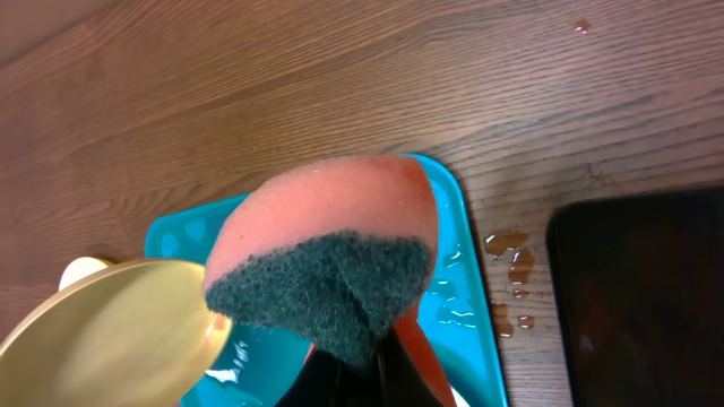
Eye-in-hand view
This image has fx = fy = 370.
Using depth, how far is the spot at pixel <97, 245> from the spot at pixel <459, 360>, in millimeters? 531 mm
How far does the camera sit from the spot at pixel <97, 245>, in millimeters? 542 mm
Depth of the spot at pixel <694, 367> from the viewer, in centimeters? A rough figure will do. 26 cm
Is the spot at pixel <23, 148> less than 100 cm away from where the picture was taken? Yes
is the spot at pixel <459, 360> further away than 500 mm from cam No
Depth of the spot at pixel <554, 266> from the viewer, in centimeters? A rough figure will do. 27 cm
